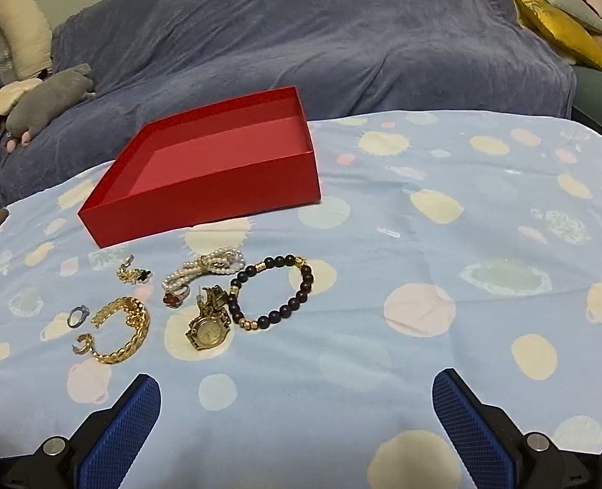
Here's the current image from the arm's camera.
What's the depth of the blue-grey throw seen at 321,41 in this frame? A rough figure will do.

~97cm.

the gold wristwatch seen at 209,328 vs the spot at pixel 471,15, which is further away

The spot at pixel 471,15.

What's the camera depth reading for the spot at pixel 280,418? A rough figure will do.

~16cm.

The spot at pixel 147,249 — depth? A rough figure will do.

~29cm.

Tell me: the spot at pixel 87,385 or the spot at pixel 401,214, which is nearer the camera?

The spot at pixel 87,385.

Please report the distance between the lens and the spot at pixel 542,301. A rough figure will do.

~19cm.

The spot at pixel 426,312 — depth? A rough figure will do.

~20cm.

